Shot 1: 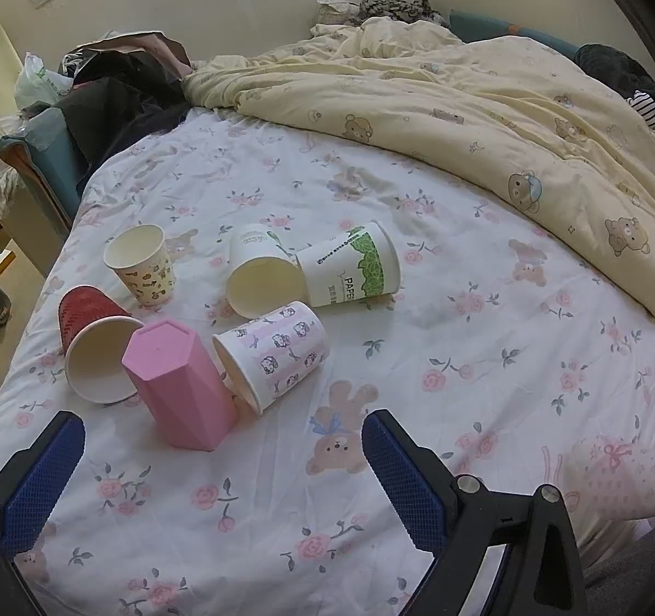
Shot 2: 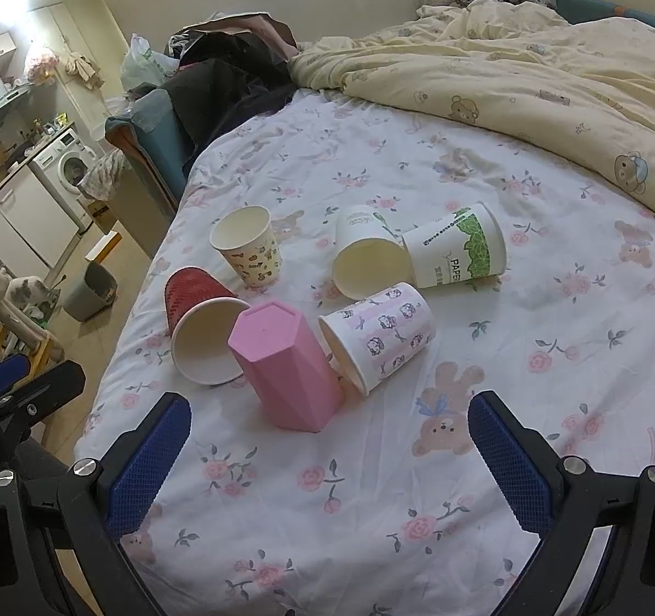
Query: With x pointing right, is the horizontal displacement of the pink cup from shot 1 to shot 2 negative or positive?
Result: positive
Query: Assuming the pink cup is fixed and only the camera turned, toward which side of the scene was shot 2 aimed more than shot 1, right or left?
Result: left
